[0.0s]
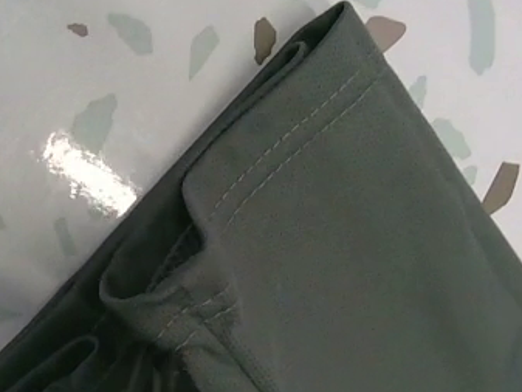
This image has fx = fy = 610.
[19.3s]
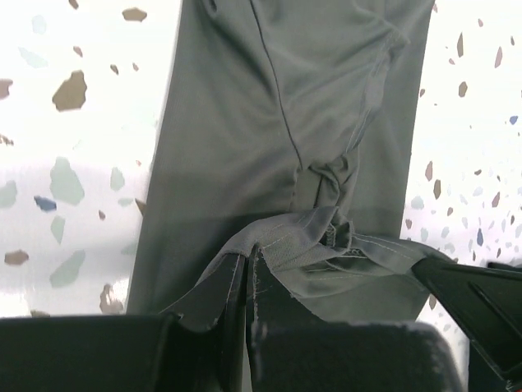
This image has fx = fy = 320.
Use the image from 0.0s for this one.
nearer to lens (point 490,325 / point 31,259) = point 31,259
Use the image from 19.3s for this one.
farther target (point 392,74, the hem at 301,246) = point 392,74
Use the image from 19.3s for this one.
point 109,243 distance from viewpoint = 7.5 inches
